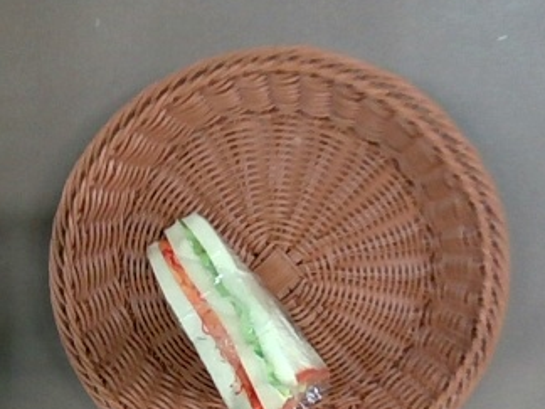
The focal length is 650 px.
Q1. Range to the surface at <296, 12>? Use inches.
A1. 18 inches

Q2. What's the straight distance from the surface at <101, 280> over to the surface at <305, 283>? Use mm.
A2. 142 millimetres

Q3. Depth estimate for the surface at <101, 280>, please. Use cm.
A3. 45 centimetres

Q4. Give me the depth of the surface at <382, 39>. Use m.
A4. 0.45 metres

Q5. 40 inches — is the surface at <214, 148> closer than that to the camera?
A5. Yes

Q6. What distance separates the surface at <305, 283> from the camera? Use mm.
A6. 459 millimetres

